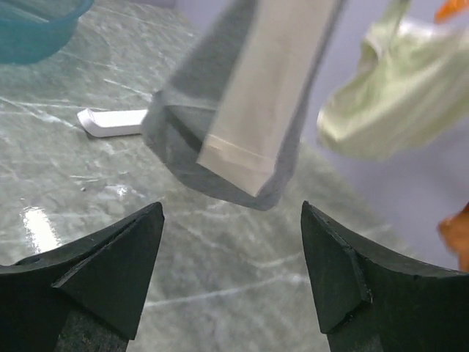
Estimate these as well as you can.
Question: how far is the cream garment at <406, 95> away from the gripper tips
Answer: 362 mm

